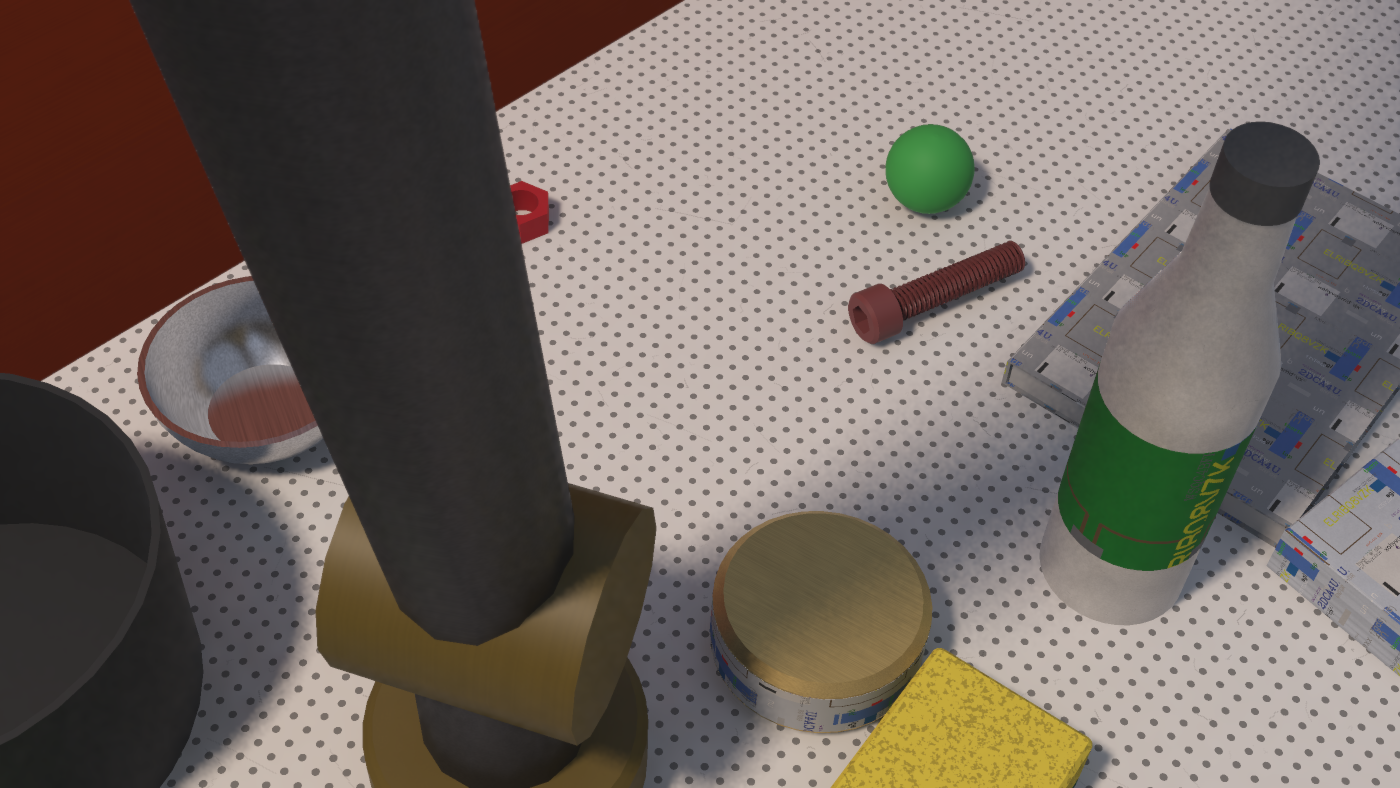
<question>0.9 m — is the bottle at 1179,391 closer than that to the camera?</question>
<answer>Yes</answer>
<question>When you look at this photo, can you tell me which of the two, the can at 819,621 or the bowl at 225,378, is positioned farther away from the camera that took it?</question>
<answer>bowl</answer>
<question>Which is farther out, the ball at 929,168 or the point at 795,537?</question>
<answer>ball at 929,168</answer>
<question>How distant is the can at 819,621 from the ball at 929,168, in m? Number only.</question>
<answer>0.257</answer>
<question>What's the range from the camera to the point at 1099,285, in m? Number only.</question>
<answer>0.807</answer>
